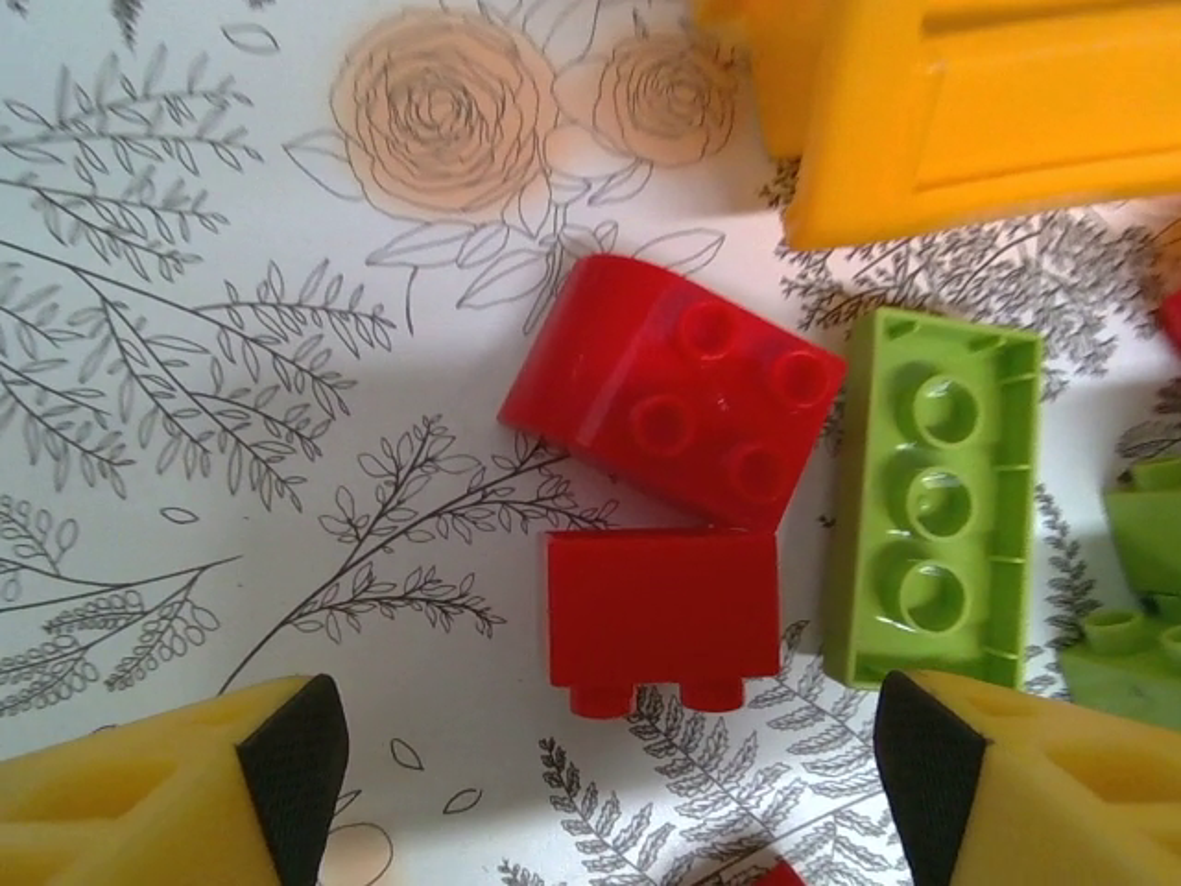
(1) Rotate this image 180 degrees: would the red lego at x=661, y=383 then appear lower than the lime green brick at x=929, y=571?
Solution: yes
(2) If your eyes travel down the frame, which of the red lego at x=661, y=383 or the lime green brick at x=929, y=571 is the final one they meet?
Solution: the lime green brick
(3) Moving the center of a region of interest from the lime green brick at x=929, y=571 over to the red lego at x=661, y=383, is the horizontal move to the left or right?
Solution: left
